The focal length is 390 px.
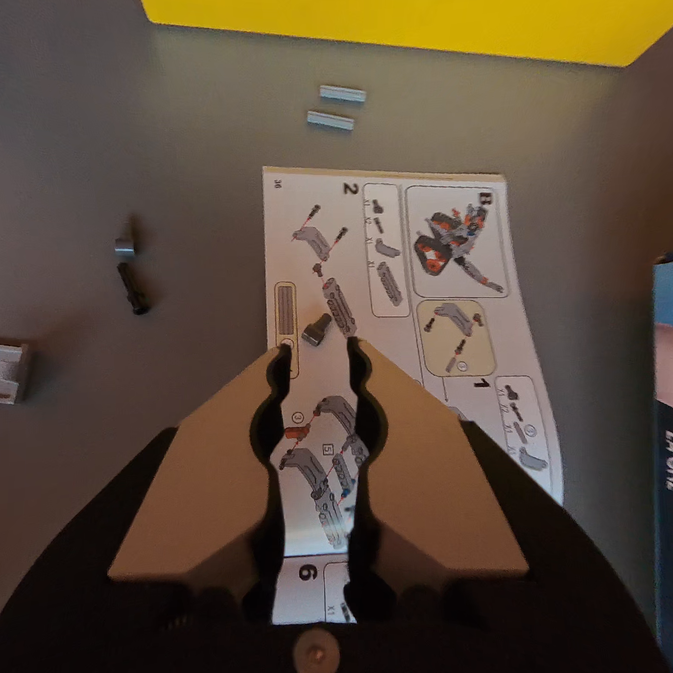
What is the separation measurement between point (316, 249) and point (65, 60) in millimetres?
151

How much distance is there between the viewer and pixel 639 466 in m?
0.190

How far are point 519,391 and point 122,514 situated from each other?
163 millimetres

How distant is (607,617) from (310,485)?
11.1cm

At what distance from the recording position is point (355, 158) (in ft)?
0.698

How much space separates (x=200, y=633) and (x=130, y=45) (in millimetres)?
258

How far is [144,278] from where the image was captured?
7.10 inches

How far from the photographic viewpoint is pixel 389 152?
0.216 metres

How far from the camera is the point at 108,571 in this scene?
5.8 cm

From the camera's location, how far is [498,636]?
0.051 metres

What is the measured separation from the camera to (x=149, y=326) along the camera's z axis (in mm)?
175

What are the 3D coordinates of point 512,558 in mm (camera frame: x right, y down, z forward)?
(29, 37, 63)

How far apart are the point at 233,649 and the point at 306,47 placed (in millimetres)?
260

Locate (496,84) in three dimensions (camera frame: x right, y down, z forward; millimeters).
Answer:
(87, -135, 237)

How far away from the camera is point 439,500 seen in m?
0.073

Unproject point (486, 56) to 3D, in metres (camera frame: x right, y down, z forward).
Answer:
(0.082, -0.152, 0.241)

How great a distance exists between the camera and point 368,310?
187mm
